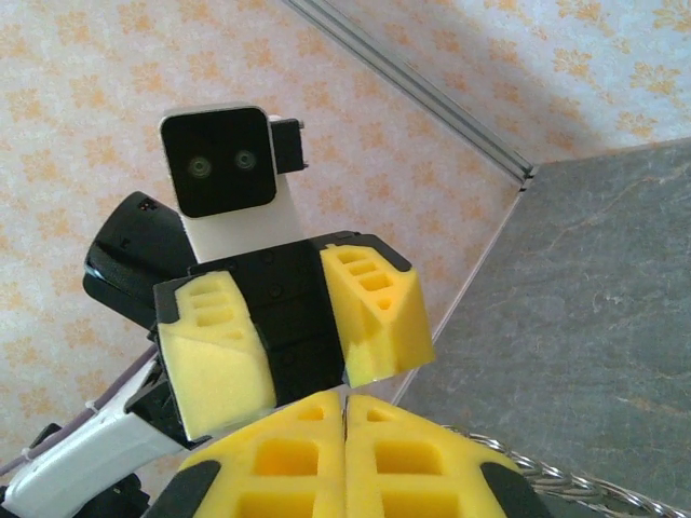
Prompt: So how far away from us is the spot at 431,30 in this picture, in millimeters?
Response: 622mm.

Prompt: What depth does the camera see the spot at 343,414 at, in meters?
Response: 0.080m.

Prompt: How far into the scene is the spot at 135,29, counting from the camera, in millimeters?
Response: 679mm.

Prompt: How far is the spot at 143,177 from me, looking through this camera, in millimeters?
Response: 708mm.

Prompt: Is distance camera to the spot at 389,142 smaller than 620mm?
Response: No.

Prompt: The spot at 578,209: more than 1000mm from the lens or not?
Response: No.

